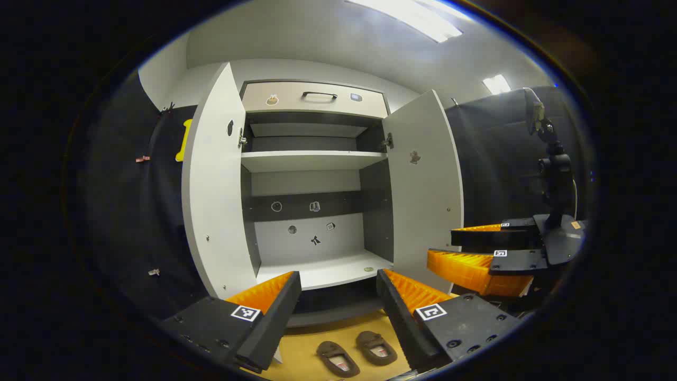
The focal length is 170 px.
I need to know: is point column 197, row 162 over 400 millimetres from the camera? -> No
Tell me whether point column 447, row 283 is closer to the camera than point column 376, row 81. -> Yes
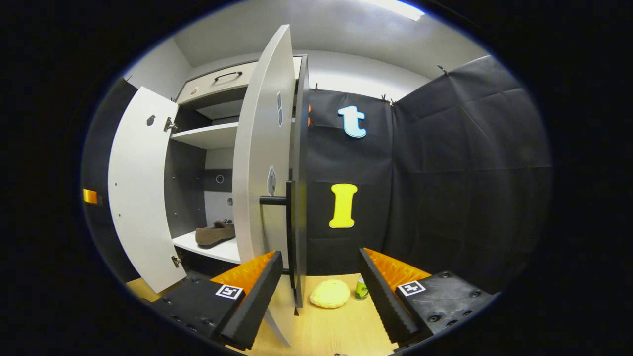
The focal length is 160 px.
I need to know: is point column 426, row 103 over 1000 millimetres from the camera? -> No
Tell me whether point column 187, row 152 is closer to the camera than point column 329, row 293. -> No
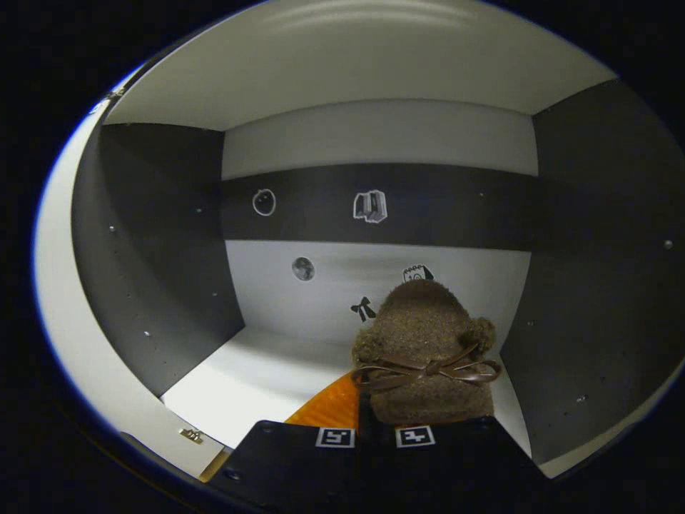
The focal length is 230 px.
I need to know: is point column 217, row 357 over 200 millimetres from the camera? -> Yes
